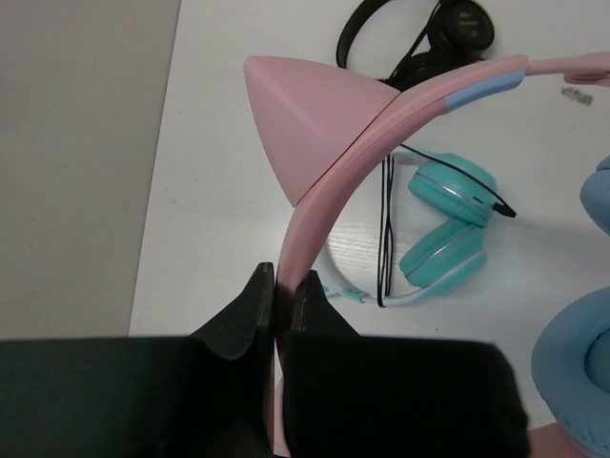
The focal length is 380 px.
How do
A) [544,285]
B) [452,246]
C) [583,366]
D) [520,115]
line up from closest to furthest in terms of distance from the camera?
1. [583,366]
2. [452,246]
3. [544,285]
4. [520,115]

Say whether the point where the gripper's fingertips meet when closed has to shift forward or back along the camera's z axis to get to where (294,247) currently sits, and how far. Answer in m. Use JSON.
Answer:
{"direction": "back", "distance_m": 0.031}

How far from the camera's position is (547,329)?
0.548 ft

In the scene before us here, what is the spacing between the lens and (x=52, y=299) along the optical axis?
0.449 metres

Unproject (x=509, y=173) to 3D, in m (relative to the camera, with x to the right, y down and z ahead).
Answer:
(0.222, -0.064, 0.404)

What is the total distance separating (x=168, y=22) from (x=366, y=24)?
31.9cm

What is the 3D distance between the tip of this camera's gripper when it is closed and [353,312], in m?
0.312

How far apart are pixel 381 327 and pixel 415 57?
297 mm

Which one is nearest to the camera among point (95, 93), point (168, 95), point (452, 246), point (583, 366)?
point (583, 366)

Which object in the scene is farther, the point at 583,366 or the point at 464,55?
the point at 464,55

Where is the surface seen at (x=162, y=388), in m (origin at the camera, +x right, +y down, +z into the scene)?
(-0.013, 0.014, 0.034)

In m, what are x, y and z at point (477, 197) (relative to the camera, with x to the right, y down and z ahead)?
(0.158, -0.032, 0.343)

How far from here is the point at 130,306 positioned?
0.559 m

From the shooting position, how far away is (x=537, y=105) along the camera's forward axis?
0.402 m

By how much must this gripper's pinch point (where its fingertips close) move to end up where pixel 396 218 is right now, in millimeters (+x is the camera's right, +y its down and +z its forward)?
(113, -34, 288)

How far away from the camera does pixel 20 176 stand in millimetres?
404

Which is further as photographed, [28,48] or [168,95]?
[168,95]

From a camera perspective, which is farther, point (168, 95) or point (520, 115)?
point (168, 95)

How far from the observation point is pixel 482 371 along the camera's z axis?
32 mm

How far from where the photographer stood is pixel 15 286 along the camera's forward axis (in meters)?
0.408

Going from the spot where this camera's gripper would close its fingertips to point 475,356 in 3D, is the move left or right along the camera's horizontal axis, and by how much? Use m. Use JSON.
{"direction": "right", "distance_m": 0.021}

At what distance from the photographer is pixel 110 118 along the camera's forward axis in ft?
1.647

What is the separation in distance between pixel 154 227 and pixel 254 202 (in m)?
0.167

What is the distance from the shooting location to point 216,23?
56.2 centimetres

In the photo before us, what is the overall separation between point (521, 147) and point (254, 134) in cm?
32.8

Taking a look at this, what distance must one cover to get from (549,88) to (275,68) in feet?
1.335

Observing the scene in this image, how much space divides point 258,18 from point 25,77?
30.8 centimetres
